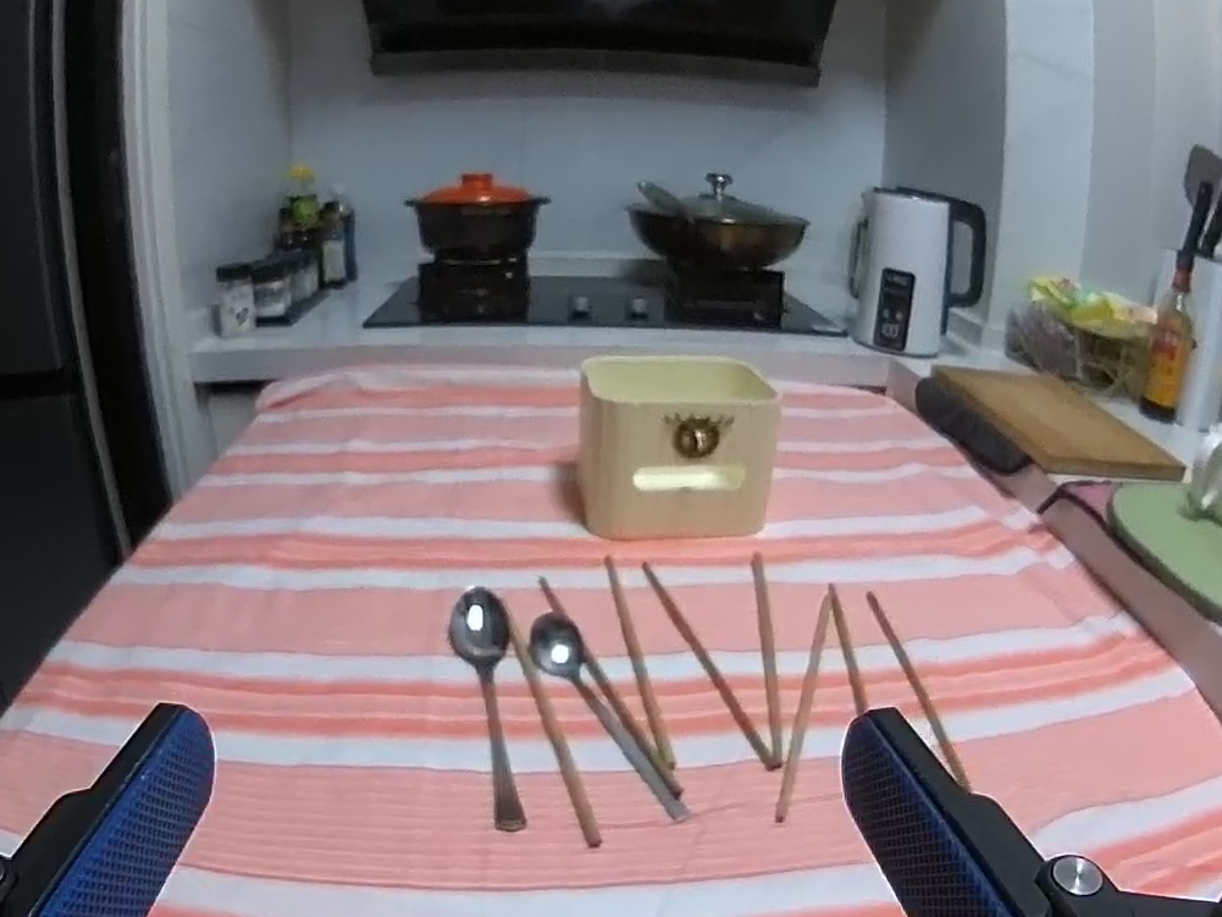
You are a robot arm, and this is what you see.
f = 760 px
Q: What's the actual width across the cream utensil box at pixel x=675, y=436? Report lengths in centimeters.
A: 16.6 centimeters
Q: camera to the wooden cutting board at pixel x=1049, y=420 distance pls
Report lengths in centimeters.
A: 70.7 centimeters
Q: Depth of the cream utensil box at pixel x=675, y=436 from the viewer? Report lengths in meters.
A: 0.602 meters
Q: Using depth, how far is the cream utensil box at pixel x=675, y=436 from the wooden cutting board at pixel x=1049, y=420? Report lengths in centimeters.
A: 49.2 centimeters
